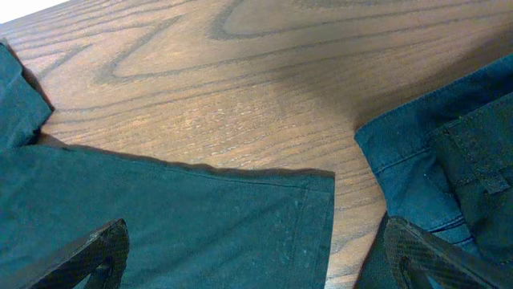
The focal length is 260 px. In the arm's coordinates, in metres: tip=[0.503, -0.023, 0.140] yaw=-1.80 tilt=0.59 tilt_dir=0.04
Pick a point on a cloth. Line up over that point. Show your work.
Cloth: pixel (438, 199)
Going straight down, the gripper lands at: (283, 203)
Offset right in the picture ≈ 0.113 m
Offset up in the picture ≈ 0.008 m
Picture right, in the arm's axes = (cos(yaw), sin(yaw)) = (cos(-1.80), sin(-1.80)) = (-0.227, -0.974)
Picture up, in the arm's axes = (-sin(yaw), cos(yaw)) = (0.974, -0.227)
Move = offset right × picture right + offset up × picture up = 0.113 × (-0.227, -0.974) + 0.008 × (0.974, -0.227) = (-0.018, -0.112) m
New position = tip + move = (0.503, -0.023) + (-0.018, -0.112) = (0.485, -0.135) m
Length of the move = √((-0.018)² + (-0.112)²) = 0.113 m
Lined up before moving (within 0.02 m)? 0.113 ≥ 0.02, so no
